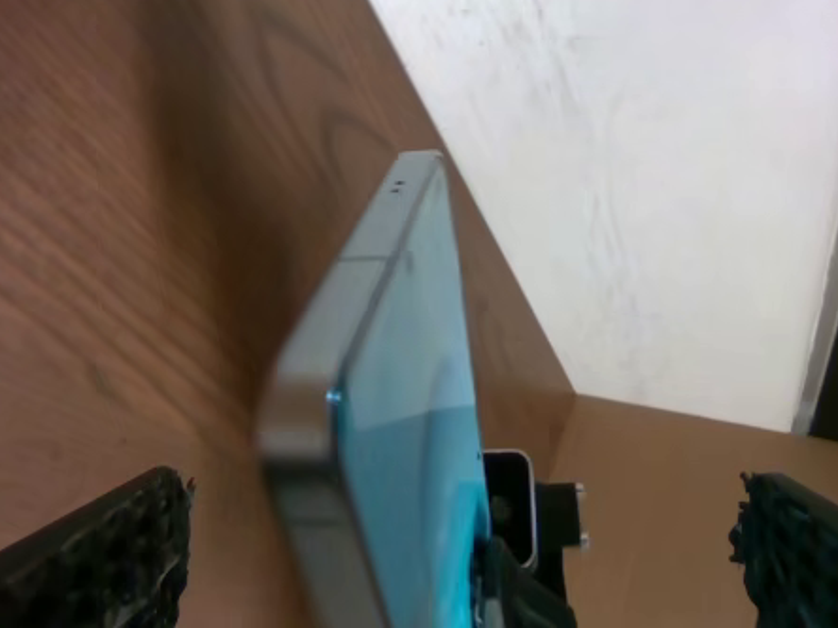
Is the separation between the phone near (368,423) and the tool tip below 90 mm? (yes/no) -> yes
